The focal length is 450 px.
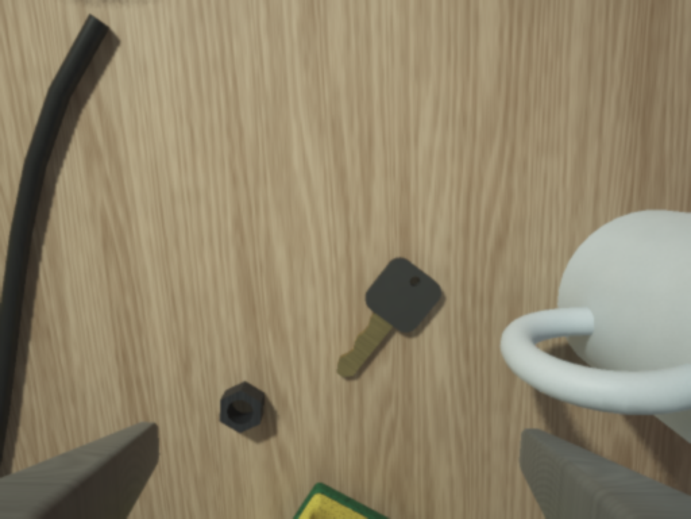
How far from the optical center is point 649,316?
0.408 ft

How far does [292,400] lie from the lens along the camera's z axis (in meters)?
0.184

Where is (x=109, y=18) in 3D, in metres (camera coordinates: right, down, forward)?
(-0.083, -0.084, 0.157)

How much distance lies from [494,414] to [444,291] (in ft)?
0.188

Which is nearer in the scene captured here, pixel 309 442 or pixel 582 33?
pixel 582 33

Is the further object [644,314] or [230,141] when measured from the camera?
[230,141]

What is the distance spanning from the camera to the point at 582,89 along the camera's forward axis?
0.530 ft

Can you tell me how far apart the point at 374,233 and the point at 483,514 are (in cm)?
13.2

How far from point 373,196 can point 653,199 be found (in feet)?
0.348

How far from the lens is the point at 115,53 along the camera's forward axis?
0.159m

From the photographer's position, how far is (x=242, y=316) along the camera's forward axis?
17.7 centimetres

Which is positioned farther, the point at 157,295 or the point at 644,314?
the point at 157,295

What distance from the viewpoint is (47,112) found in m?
0.156

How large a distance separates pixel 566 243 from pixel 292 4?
133 mm

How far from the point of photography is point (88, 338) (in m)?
0.179

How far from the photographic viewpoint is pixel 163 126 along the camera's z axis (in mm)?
164

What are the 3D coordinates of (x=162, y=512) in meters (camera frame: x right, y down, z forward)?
(-0.079, 0.109, 0.193)

